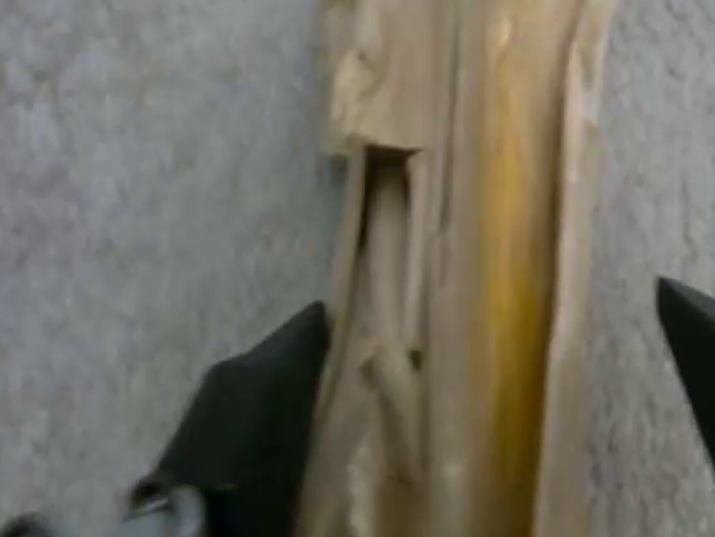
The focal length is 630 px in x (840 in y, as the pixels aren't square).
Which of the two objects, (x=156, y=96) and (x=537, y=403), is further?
(x=156, y=96)

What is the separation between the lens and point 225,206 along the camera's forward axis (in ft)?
0.487

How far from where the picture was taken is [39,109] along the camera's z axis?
150 mm

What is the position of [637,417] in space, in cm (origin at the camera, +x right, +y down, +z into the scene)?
(6.7, 2.7, 14.4)

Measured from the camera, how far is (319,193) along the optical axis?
151mm

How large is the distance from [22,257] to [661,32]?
17.0cm

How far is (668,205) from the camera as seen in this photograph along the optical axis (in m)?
0.161

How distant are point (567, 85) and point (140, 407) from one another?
10.0cm

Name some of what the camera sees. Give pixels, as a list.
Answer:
- crumpled brown paper (466, 321)

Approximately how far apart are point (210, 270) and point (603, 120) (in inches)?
4.16

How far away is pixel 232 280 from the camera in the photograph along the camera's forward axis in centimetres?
14.4

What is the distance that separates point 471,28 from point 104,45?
3.50 inches

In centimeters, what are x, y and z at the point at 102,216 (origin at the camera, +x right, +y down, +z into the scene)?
(-5.4, -0.8, 14.5)

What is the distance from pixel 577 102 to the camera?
12.5 centimetres

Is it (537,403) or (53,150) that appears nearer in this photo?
(537,403)

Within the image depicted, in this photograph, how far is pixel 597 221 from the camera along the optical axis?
157 millimetres

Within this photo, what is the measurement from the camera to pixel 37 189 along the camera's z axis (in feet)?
0.476
